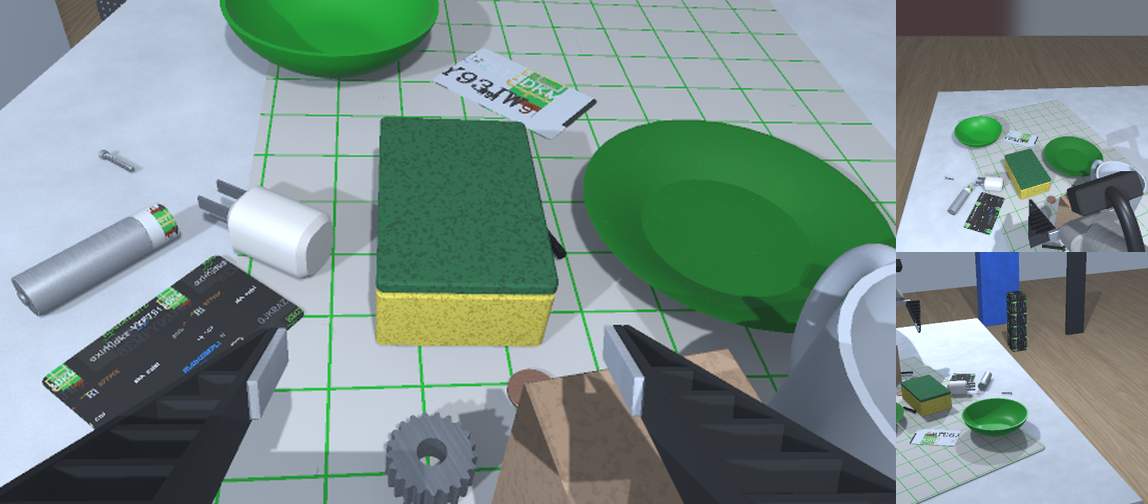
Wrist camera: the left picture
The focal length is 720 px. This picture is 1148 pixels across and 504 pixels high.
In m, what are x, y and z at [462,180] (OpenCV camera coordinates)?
(0.006, -0.030, 0.308)

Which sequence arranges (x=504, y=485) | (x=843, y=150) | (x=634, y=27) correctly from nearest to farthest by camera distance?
(x=504, y=485), (x=843, y=150), (x=634, y=27)

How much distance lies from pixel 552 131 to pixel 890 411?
0.223 meters

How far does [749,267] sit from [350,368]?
191 millimetres

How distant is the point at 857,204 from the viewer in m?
0.354

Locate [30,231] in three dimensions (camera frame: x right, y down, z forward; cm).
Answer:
(-18.8, -0.9, 32.3)

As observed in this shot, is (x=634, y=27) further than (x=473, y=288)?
Yes

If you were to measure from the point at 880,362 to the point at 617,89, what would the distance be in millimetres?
258

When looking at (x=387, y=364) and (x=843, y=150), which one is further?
(x=843, y=150)

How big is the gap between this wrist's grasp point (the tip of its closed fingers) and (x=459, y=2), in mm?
405

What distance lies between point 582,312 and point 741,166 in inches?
5.44

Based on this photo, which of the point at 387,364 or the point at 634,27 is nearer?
the point at 387,364

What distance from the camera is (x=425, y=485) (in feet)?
0.778

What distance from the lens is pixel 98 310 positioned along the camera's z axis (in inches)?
11.63

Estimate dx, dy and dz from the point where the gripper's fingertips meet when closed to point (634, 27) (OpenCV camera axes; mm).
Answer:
(131, -176, 349)

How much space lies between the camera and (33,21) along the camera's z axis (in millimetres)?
1695

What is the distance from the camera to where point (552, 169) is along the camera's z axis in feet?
1.252

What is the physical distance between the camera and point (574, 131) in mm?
408

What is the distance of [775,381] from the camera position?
0.295 metres

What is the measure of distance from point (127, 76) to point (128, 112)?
0.122 feet

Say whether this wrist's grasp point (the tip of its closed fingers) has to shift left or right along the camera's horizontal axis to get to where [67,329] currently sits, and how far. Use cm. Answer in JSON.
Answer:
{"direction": "left", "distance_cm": 15.2}

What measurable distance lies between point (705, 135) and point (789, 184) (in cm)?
4.9

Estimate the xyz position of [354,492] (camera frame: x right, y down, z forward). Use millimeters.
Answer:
(-32, 83, 248)

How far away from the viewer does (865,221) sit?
1.137ft

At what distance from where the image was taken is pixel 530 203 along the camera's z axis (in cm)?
30.2

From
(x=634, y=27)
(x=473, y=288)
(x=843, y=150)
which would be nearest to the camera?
(x=473, y=288)

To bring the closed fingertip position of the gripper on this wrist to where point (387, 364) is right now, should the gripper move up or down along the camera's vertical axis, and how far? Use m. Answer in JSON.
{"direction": "down", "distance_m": 0.025}
